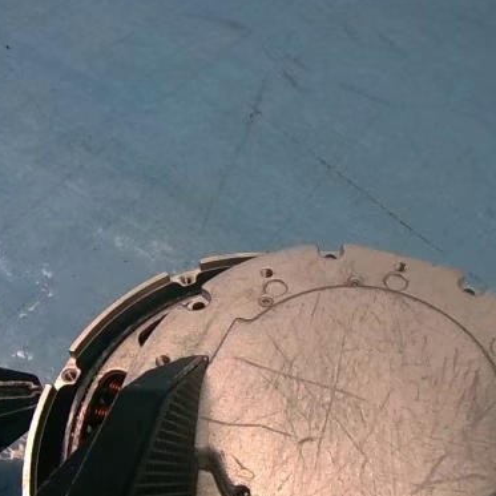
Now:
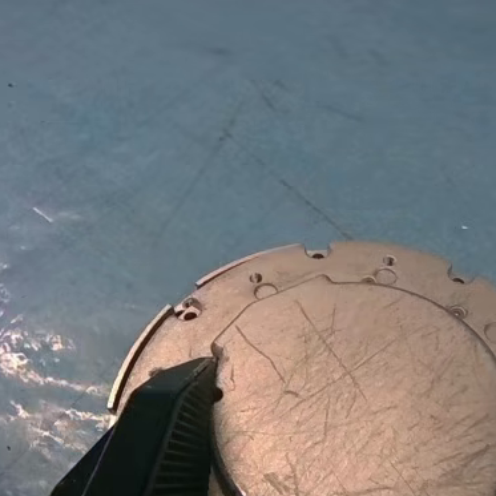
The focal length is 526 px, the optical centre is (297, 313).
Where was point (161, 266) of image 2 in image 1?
[215, 244]
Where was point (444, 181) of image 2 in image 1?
[470, 164]
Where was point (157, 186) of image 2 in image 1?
[195, 162]
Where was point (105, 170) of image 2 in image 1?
[136, 143]
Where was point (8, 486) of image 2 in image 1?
hidden
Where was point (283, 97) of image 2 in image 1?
[306, 76]
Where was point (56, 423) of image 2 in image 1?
hidden
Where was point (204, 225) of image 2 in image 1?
[251, 202]
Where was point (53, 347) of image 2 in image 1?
hidden
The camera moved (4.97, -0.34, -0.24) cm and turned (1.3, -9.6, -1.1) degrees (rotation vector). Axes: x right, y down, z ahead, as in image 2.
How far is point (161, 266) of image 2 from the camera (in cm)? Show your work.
Match in image 1: (215, 244)
Lens distortion: small
Without the rotation = (215, 244) rotated by (-1.3, 9.6, 1.1) degrees = (305, 256)
Shift in x = 305 - 161 = 144 px
Pixels from centre = 305 - 297 = 8 px
Depth = (focal length * move right - pixels from centre * move ahead) / shift = (526 * 4.97 - 8 * (-0.24)) / 144 = (2614.22 - (-1.92)) / 144 = 2616.14 / 144 = 18.2 cm
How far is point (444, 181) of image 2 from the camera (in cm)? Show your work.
Match in image 1: (470, 164)
Lens distortion: small
Without the rotation = (470, 164) rotated by (-1.3, 9.6, 1.1) degrees = (576, 171)
Shift in x = 576 - 444 = 132 px
Pixels from centre = 576 - 297 = 279 px
Depth = (focal length * move right - pixels from centre * move ahead) / shift = (526 * 4.97 - 279 * (-0.24)) / 132 = (2614.22 - (-66.96)) / 132 = 2681.18 / 132 = 20.3 cm
